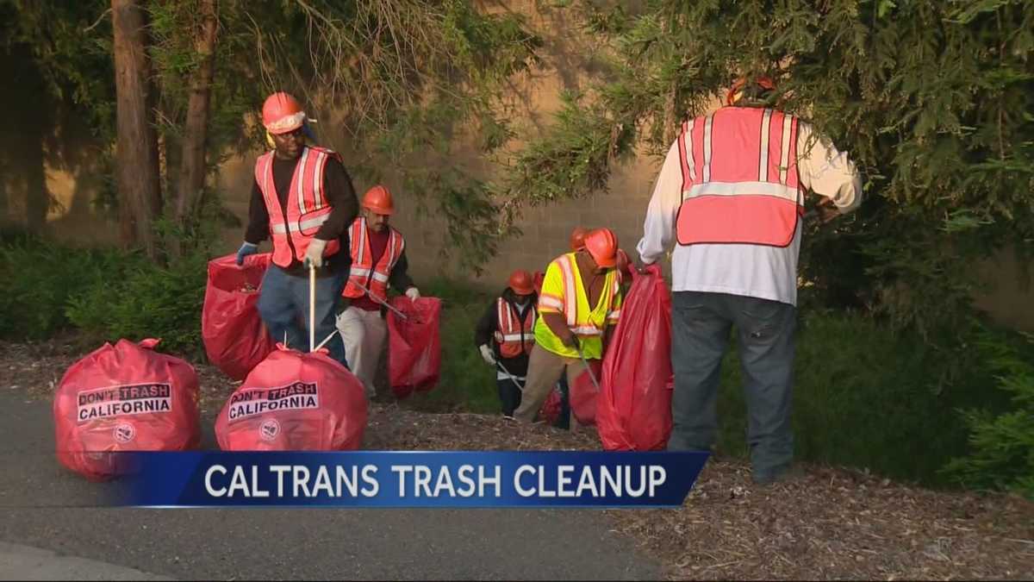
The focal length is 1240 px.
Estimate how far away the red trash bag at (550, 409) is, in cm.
818.0
